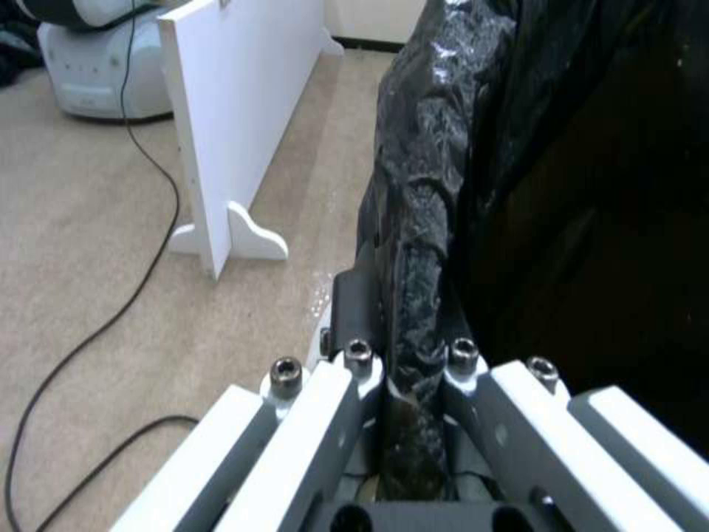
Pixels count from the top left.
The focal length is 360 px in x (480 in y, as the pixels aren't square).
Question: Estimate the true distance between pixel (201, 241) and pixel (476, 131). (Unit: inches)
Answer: I'd say 28.5 in.

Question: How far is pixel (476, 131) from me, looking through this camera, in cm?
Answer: It's roughly 11.8 cm from the lens.

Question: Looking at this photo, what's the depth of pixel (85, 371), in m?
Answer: Its depth is about 0.655 m.

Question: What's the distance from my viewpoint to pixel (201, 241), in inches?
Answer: 29.4 in from the camera.

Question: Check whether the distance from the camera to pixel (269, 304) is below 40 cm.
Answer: no

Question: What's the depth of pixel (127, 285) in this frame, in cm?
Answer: Roughly 80.5 cm from the viewpoint.

